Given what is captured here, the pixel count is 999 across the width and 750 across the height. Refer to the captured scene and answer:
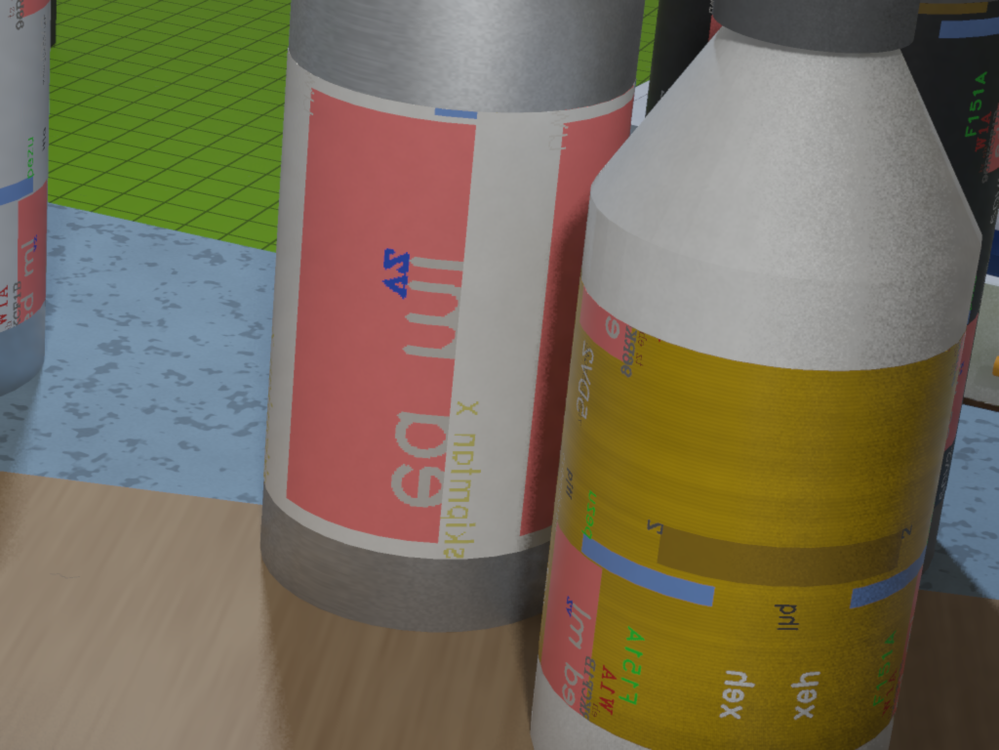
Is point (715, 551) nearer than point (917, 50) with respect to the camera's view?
Yes

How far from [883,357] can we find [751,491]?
0.027m

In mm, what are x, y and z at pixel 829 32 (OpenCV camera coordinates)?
(47, -49, 328)

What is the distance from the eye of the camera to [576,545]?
14.28 inches

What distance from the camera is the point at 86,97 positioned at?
2821 millimetres

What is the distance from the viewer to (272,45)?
10.200 ft

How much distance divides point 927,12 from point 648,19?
307.0cm

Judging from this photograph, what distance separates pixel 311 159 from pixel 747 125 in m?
0.093

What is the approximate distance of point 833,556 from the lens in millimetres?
346

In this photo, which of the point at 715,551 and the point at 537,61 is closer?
the point at 715,551

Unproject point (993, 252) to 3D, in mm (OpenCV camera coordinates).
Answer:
(323, -80, 1514)

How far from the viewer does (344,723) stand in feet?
1.273

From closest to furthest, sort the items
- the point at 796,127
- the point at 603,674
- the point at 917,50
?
the point at 796,127 → the point at 603,674 → the point at 917,50

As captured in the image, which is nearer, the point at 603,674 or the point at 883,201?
the point at 883,201

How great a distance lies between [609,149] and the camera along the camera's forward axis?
1.306ft

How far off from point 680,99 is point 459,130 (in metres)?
0.051

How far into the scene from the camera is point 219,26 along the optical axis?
3170 mm

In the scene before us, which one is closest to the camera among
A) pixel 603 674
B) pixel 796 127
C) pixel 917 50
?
pixel 796 127

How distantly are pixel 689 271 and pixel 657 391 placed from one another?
2.0 cm

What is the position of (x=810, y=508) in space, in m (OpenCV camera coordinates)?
(0.046, 0.020, 0.342)

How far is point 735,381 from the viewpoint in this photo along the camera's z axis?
334mm

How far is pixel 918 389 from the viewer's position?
0.342 meters

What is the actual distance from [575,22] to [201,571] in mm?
127
